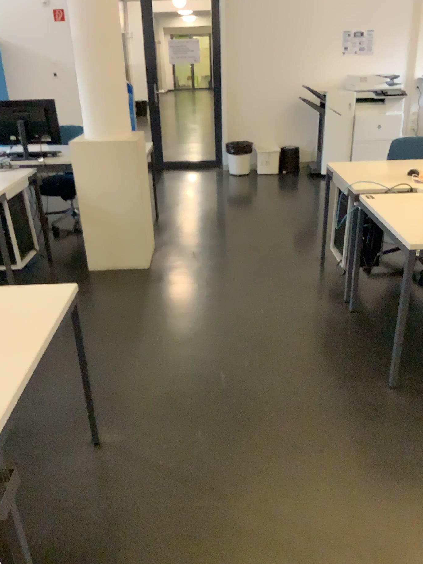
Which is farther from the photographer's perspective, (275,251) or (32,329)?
(275,251)

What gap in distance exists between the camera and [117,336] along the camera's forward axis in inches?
113

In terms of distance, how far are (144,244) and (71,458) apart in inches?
78.9

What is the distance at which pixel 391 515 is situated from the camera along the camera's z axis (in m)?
1.70

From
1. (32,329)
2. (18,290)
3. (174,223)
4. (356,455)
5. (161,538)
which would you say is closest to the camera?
(32,329)

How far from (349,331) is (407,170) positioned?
119 centimetres

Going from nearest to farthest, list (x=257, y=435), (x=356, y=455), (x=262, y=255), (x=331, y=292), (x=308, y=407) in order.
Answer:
(x=356, y=455)
(x=257, y=435)
(x=308, y=407)
(x=331, y=292)
(x=262, y=255)

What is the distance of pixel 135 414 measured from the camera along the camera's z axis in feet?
7.30

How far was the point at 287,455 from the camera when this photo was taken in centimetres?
196

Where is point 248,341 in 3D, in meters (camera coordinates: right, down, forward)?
(0.21, 0.33, 2.77)

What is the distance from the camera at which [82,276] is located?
145 inches

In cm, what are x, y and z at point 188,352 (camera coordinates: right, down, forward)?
(-12, 38, 268)

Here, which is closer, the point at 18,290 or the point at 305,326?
the point at 18,290

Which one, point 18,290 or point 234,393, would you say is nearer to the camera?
point 18,290

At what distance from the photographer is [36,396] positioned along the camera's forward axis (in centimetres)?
238

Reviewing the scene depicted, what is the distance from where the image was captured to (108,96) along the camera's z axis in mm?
3360

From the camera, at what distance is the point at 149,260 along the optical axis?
3.86m

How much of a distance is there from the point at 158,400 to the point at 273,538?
0.87 meters

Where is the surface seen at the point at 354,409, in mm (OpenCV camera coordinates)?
(636, 569, 2201)

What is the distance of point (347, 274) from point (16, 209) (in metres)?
2.26

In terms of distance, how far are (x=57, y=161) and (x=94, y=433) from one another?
283cm

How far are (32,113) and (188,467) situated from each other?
3.27 metres

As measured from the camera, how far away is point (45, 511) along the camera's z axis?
1764 mm
